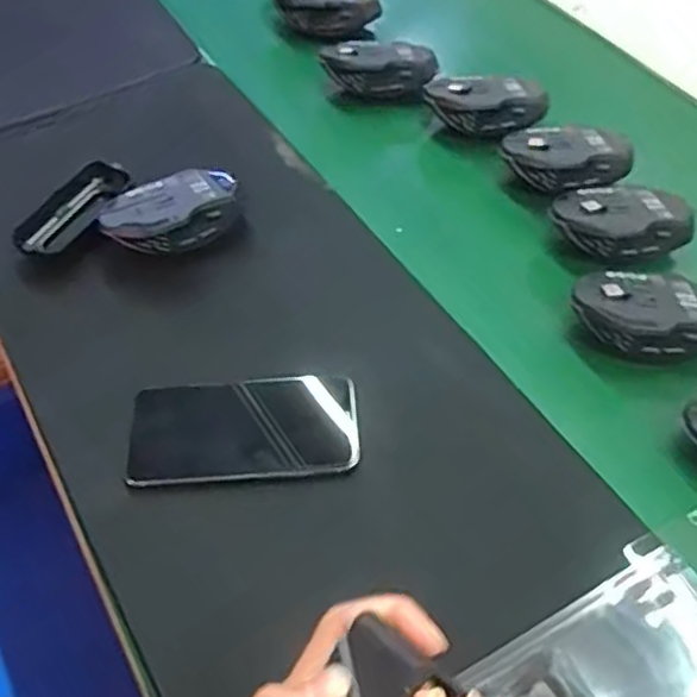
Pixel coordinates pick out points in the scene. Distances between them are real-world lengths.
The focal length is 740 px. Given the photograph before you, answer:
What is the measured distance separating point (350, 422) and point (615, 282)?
227 millimetres

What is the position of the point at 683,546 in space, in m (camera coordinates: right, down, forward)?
(0.208, 0.123, 0.459)

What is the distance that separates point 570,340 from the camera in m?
0.590

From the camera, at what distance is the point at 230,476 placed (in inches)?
19.49

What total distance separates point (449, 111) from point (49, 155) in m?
0.427

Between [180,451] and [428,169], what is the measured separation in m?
0.376

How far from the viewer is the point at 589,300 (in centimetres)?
54.2

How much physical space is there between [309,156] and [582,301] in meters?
0.389

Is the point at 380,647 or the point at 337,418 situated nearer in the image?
the point at 380,647

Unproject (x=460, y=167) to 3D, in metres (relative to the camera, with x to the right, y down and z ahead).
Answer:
(0.107, -0.172, 0.701)

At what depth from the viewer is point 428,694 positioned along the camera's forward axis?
254 millimetres

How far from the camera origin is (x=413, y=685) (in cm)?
25.5

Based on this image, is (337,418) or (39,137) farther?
(39,137)

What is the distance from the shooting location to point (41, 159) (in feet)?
2.586

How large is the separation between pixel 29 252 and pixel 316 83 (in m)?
0.370

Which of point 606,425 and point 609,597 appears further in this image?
point 606,425

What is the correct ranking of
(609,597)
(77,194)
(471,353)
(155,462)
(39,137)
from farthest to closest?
(39,137) → (77,194) → (471,353) → (155,462) → (609,597)

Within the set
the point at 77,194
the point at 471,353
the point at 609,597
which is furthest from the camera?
the point at 77,194

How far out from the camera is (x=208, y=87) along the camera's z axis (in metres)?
0.744

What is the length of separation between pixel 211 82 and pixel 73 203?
202mm

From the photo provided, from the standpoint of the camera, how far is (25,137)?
2.494ft

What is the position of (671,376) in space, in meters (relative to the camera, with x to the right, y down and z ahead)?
(0.247, 0.021, 0.566)

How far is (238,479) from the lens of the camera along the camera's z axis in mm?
494
